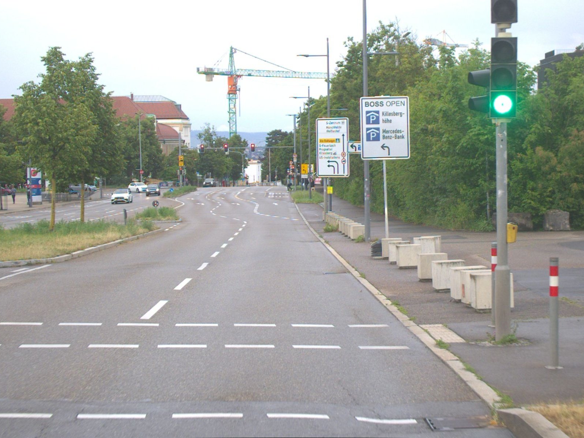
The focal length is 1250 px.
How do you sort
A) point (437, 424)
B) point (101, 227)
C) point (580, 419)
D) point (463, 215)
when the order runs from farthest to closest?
point (463, 215), point (101, 227), point (437, 424), point (580, 419)

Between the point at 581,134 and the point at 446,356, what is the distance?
118 ft

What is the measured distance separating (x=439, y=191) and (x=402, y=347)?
134ft

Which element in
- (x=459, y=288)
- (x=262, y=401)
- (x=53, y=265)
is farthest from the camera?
(x=53, y=265)

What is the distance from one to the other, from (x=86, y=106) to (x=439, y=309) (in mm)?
29441

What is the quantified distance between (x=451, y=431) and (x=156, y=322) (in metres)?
7.46

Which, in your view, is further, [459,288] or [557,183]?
[557,183]

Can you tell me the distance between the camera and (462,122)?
48.0 metres

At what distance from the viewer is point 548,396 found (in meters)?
9.72

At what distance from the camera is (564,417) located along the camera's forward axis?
27.9 feet

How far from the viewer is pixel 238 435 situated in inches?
322

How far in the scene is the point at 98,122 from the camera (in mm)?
44136

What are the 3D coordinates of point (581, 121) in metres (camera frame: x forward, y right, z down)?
(46.75, 10.82, -3.61)

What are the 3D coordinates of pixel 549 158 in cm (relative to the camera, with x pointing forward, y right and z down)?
(4478, 921, -216)

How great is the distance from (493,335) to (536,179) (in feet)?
106

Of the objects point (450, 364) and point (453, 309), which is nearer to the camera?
point (450, 364)

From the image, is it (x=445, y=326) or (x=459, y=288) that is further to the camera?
(x=459, y=288)

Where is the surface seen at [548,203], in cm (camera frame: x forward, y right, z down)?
(4518, 928, -56)

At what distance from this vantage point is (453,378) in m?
11.0

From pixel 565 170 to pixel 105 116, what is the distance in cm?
1867

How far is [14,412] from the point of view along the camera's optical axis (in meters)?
8.90

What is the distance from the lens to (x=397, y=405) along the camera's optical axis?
9.57m

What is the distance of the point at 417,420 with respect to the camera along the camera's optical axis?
902 cm
